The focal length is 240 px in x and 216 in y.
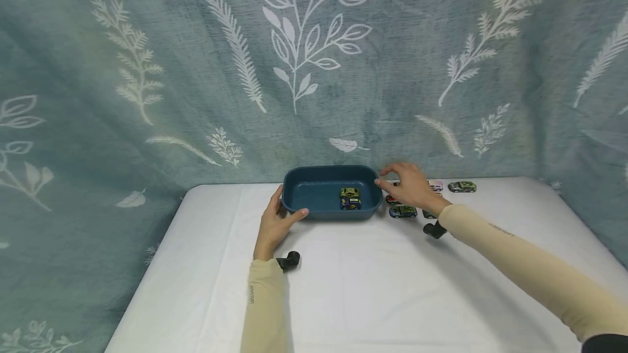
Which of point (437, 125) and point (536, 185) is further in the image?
point (536, 185)

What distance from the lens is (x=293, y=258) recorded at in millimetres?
521

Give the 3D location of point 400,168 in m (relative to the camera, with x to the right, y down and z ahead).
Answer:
(0.212, -0.020, 0.547)

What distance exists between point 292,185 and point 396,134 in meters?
0.313

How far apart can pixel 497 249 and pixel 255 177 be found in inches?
22.71

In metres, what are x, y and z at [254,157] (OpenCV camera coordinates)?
(-0.137, -0.055, 0.640)

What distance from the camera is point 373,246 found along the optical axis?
0.552 m

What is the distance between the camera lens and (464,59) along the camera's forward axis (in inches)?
16.35

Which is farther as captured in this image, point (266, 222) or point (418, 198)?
point (266, 222)

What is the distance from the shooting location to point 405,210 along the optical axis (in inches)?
23.34

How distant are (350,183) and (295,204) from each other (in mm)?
168

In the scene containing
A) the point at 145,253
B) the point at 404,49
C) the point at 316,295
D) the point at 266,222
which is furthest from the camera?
the point at 145,253

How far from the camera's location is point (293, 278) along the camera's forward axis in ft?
1.704

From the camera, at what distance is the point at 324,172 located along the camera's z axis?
2.328 feet

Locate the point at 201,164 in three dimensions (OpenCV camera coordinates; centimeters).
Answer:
(-29.6, -3.6, 68.1)

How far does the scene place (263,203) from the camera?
681mm

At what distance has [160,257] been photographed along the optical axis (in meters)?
0.586

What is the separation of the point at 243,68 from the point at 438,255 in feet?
1.894

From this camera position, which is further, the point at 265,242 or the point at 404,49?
the point at 265,242

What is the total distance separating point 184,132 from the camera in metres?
0.584

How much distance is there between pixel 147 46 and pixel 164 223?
46.8 cm

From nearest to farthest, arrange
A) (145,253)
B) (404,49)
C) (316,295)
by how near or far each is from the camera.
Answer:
(404,49) → (316,295) → (145,253)

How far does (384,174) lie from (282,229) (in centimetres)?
28.9
